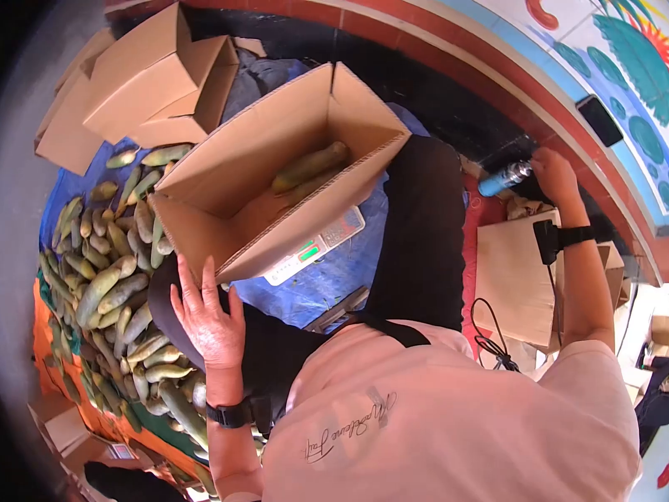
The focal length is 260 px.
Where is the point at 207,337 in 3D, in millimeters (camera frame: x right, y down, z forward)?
(-173, 113, 301)

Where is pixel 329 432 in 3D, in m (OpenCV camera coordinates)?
(-0.011, 0.187, 0.220)

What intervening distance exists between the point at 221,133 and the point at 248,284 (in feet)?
1.634

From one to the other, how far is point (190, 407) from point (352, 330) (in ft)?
1.994

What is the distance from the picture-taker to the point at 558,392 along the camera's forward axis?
0.137m

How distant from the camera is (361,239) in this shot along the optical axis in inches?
30.57

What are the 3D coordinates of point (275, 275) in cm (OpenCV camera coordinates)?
(-16.8, 6.9, 71.6)

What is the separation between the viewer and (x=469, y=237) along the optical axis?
79.6cm

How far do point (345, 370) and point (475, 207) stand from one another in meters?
0.753

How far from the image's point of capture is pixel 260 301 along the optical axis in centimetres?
73.0

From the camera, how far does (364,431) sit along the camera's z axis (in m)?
0.201

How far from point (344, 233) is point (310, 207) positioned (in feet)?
1.323

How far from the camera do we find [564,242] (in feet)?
0.874

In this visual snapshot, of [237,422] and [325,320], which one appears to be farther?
[325,320]

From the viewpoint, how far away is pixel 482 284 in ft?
2.432

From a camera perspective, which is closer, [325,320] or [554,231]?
[554,231]

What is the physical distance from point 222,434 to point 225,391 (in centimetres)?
7.5

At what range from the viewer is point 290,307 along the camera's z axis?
0.743 metres

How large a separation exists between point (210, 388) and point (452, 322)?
41.4 centimetres

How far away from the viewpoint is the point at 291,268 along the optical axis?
72.7cm
